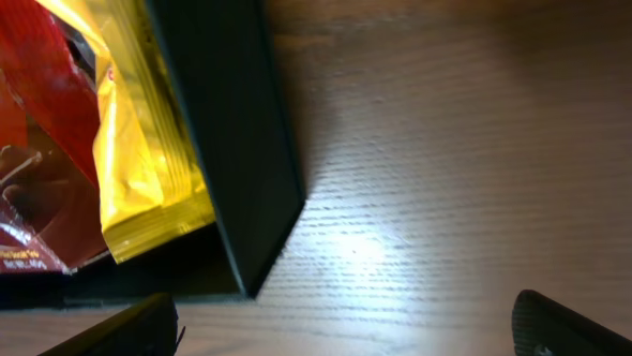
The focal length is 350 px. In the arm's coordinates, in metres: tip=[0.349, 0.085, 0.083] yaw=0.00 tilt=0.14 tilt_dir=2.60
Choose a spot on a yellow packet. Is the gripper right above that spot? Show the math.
Yellow packet: at (155, 204)
Going straight down, the gripper lands at: (362, 195)
Error right in the image ≈ -0.069 m
Error up in the image ≈ 0.019 m (measured parallel to the ground, though from here the point appears below the landing spot)
Image right, in the arm's axes = (cos(yaw), sin(yaw)) = (cos(0.00), sin(0.00)) = (1.000, 0.000)
Image up, in the arm's axes = (-sin(yaw), cos(yaw)) = (0.000, 1.000)
Move = error right × image right + error up × image up = -0.069 × (1.000, 0.000) + 0.019 × (0.000, 1.000) = (-0.069, 0.019) m
Goal = tip + move = (0.349, 0.085) + (-0.069, 0.019) = (0.280, 0.104) m
Length of the move = √((-0.069)² + 0.019²) = 0.072 m
Lined up (within 0.02 m)? 0.072 ≥ 0.02, so no
